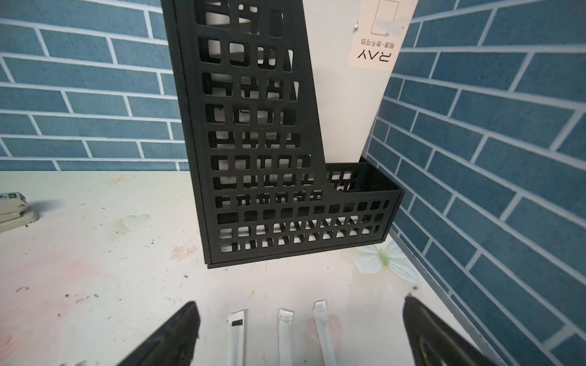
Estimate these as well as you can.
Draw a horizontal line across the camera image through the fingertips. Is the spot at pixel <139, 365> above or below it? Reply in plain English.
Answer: The spot at pixel <139, 365> appears below the fingertips in the camera image.
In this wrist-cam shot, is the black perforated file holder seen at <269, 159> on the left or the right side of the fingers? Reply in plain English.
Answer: Looks like left.
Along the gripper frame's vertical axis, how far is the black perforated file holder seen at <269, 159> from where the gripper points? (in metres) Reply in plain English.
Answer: The black perforated file holder seen at <269, 159> is 0.017m up.
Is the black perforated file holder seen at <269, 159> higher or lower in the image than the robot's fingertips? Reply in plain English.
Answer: In the image, the black perforated file holder seen at <269, 159> appears higher than the robot's fingertips.
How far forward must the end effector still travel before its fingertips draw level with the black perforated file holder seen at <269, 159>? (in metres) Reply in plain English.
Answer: 0.147m or so.
